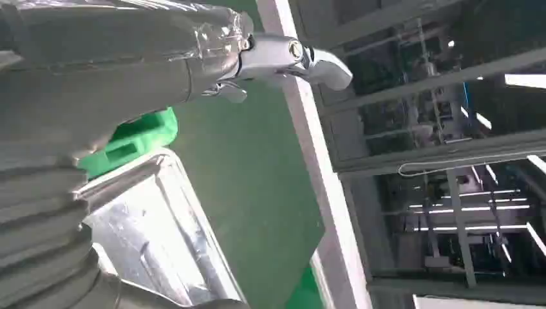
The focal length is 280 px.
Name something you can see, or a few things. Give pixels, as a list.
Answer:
- crate [132, 142]
- pan [154, 238]

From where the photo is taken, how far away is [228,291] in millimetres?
300

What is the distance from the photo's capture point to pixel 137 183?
250mm

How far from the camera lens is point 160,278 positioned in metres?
0.26
